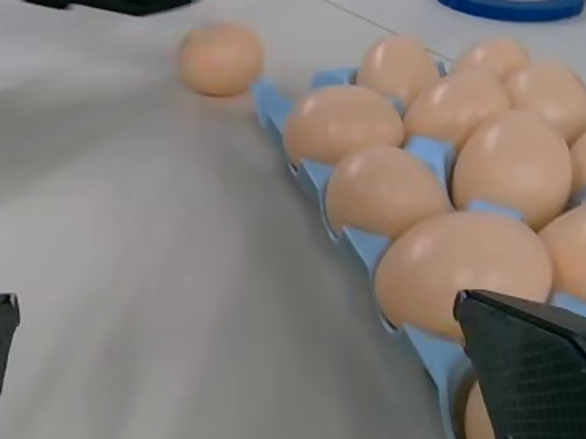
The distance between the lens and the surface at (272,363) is 22 cm.
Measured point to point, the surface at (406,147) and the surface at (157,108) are 16 cm apart.
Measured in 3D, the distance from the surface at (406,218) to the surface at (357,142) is 5 cm.
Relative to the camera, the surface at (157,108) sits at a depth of 37 cm.
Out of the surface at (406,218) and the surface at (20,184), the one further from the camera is the surface at (20,184).
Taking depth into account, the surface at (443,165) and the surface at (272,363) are 10 cm apart.
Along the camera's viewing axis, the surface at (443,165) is 26 cm out.
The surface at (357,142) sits 27 cm from the camera.
